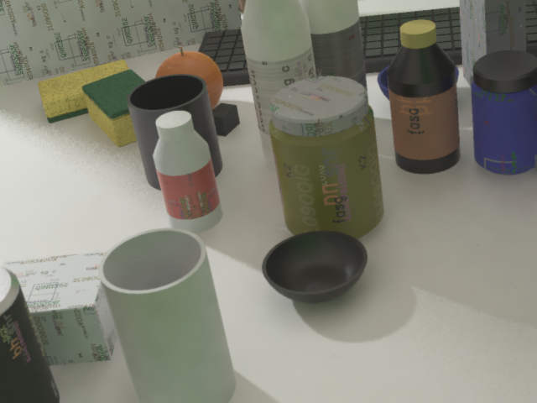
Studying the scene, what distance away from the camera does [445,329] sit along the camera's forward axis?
2.320 feet

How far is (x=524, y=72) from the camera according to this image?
0.814m

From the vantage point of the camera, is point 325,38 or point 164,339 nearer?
point 164,339

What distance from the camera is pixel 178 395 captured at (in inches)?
25.65

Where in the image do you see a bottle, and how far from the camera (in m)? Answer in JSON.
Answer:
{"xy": [423, 102], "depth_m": 0.847}

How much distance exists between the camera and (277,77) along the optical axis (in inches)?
34.16

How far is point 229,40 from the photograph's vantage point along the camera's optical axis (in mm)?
1165

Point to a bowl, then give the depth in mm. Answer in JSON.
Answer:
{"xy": [315, 265], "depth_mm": 788}

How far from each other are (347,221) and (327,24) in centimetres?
19.7

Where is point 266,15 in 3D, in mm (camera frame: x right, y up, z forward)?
(-2, 158, 844)

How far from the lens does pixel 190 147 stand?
0.826m

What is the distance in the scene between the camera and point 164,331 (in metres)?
0.622

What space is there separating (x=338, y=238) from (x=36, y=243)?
0.928 ft

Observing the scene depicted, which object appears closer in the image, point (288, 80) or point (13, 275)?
point (13, 275)

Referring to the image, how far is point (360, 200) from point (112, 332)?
0.724 ft

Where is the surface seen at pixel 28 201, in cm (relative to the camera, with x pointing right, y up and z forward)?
(-23.0, 0.0, 95.2)

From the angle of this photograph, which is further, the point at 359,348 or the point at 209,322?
the point at 359,348

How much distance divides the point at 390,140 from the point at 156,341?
0.397 meters

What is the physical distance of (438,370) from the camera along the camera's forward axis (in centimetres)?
67.3
